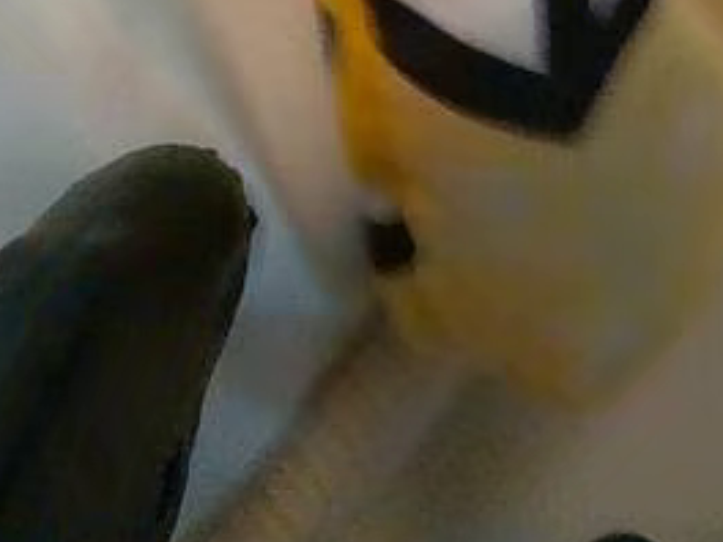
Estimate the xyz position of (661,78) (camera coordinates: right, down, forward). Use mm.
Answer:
(31, -20, 112)

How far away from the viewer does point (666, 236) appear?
0.128 metres

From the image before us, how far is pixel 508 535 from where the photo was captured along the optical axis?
0.643 meters

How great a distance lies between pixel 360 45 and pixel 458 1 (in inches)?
0.40

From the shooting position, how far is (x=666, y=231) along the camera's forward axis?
128 millimetres

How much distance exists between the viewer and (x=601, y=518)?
0.647m

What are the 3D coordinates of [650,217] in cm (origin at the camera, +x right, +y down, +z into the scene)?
(3.3, -0.6, 12.4)

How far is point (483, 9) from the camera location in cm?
9.8

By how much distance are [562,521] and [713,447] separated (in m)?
0.100

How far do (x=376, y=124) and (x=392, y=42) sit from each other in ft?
0.036

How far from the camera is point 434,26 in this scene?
9.9cm

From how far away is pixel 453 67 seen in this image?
0.101 m

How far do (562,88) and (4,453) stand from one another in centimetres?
6.0

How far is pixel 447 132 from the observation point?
107mm

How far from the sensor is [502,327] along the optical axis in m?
0.132

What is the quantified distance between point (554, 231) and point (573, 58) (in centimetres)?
2.2

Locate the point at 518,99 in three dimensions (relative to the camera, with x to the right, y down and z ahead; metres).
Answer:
(0.015, -0.016, 0.104)
